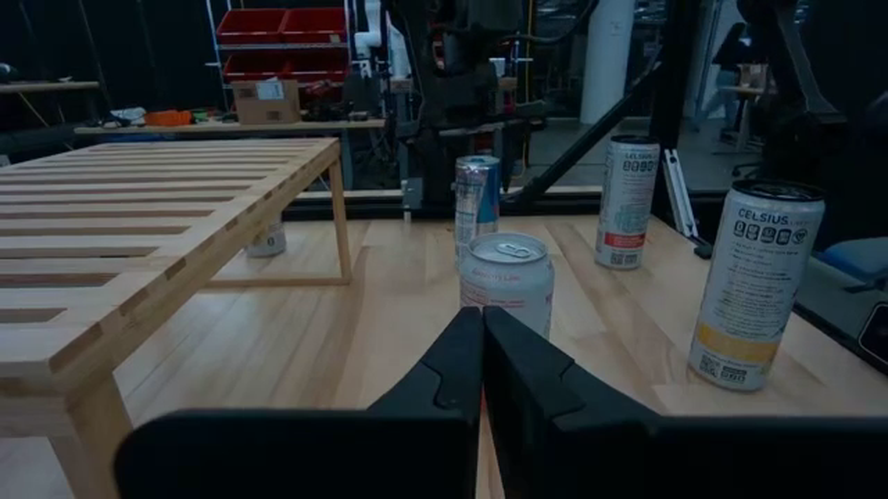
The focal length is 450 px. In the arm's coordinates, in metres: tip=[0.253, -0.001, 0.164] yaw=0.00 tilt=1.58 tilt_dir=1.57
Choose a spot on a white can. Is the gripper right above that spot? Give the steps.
White can: pixel (507, 283)
Where the gripper would land: below the image
Gap right in the image ≈ 0.027 m
Gap up in the image ≈ 0.165 m
Image right, in the arm's axes = (cos(yaw), sin(yaw)) = (cos(0.00), sin(0.00)) = (1.000, 0.000)
Image up, in the arm's axes = (-sin(yaw), cos(yaw)) = (0.000, 1.000)
Move = gap right × image right + gap up × image up = 0.027 × (1.000, 0.000) + 0.165 × (0.000, 1.000) = (0.027, 0.165) m
Target = tip + move = (0.253, -0.001) + (0.027, 0.165) = (0.280, 0.164) m
Length of the move = √(0.027² + 0.165²) = 0.167 m
Lined up (within 0.02 m)? 0.167 ≥ 0.02, so no
